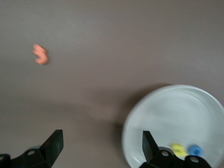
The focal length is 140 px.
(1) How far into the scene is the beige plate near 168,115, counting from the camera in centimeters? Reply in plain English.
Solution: It's about 26.0 cm away.
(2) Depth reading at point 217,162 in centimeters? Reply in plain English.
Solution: Looks like 25.8 cm.
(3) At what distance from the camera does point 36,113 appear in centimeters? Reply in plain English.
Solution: I'd say 25.6 cm.
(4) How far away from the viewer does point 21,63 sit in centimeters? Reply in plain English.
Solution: 24.1 cm, roughly.
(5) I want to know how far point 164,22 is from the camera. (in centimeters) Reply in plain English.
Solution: About 23.9 cm.
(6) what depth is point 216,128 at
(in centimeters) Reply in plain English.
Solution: That's 25.8 cm.
